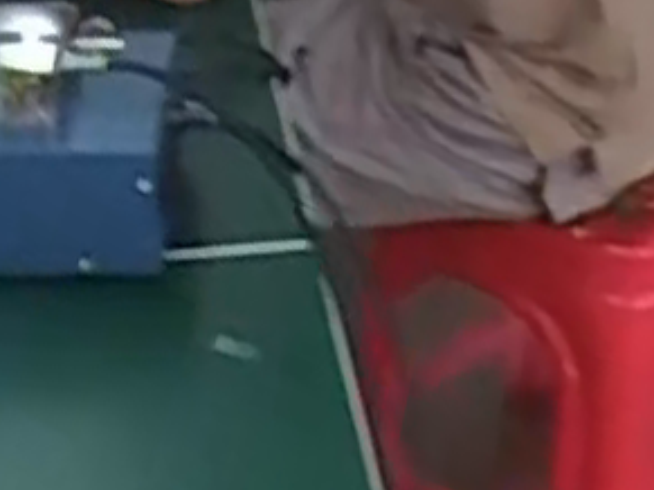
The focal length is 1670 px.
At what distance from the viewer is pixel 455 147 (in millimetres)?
1256

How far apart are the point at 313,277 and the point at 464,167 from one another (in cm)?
55.2

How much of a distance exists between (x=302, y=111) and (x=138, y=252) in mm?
585

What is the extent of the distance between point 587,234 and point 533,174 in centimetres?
7.7

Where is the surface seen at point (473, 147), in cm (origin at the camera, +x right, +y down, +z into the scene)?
(10.9, -7.3, 125.2)

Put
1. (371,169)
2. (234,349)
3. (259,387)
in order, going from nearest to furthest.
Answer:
(234,349)
(259,387)
(371,169)

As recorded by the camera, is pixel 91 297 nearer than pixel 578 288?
Yes

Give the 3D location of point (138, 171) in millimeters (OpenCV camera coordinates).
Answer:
(-80, -31, 703)

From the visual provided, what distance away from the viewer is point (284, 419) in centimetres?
77.8

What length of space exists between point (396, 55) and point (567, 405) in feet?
1.101

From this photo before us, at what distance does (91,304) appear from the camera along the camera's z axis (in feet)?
2.436

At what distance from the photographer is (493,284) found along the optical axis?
1351mm

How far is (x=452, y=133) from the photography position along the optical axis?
4.096 ft

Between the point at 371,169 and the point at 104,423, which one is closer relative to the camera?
the point at 104,423

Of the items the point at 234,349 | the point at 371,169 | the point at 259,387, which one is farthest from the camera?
the point at 371,169

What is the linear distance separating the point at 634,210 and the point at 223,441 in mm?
606

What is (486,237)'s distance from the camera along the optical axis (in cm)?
132.4

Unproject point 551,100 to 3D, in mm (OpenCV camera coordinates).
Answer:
(160, -103, 1200)

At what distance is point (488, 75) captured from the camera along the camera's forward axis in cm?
120.7

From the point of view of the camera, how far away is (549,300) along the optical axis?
4.371 feet

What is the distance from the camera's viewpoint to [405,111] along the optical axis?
1.248 meters

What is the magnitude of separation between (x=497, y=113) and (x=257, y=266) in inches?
20.11
